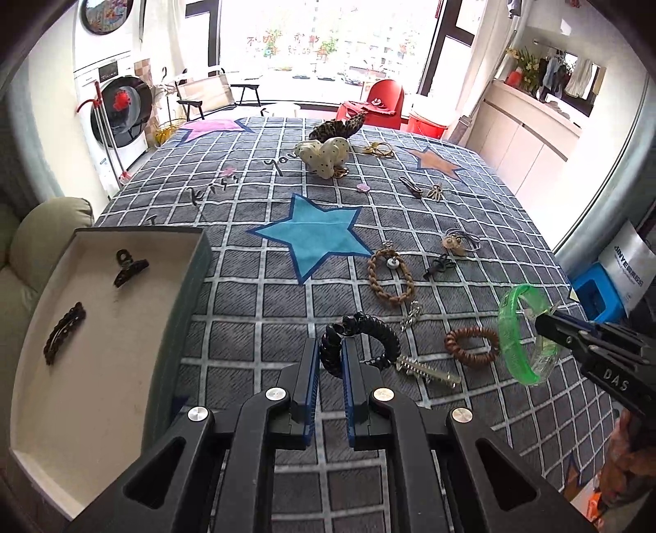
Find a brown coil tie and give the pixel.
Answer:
[471, 346]

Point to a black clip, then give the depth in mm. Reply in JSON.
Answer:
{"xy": [439, 266], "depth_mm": 263}

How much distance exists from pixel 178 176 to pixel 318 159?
21.2 cm

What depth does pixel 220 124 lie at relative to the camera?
45.0cm

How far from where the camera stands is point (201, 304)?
200 mm

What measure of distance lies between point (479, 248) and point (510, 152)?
1.690 metres

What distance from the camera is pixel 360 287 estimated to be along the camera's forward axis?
0.232m

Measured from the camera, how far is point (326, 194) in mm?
308

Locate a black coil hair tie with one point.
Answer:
(361, 342)

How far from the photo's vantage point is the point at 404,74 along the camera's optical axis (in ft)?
4.968

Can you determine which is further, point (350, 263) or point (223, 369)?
point (350, 263)

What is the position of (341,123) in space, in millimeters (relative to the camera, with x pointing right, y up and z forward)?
(19, 274, 381)

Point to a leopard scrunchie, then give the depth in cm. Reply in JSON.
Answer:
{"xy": [336, 127], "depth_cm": 38.0}

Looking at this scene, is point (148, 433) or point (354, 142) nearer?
point (148, 433)

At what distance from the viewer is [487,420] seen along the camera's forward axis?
0.166 m

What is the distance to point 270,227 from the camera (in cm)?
26.5

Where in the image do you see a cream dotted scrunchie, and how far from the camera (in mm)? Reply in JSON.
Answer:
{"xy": [324, 153], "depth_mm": 309}

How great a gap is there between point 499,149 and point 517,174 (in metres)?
0.289

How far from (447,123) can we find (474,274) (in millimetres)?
1938

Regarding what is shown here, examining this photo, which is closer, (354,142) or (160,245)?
(160,245)

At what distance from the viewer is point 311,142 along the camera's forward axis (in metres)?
0.319

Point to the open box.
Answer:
(49,368)

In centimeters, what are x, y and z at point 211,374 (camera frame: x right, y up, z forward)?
(-9.0, -7.1, 16.7)
